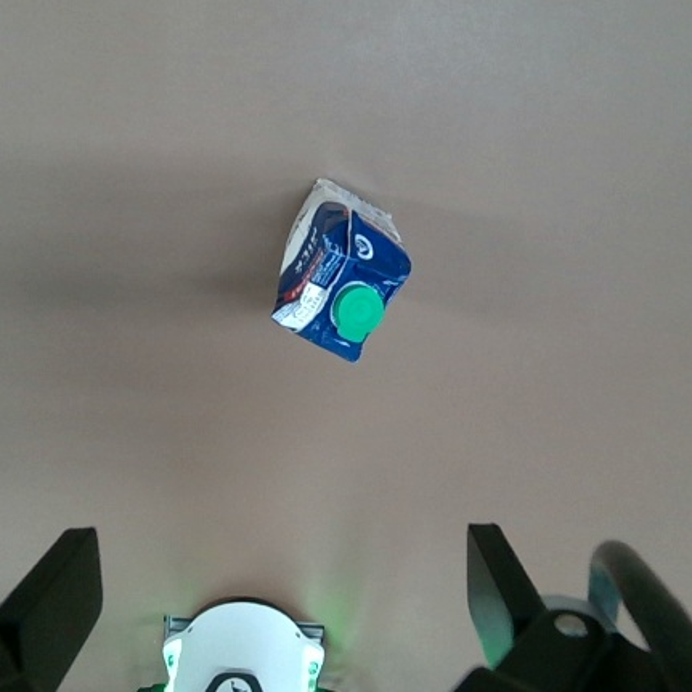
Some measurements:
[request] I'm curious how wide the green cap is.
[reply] 3.5 cm
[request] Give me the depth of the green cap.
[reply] 38.6 cm
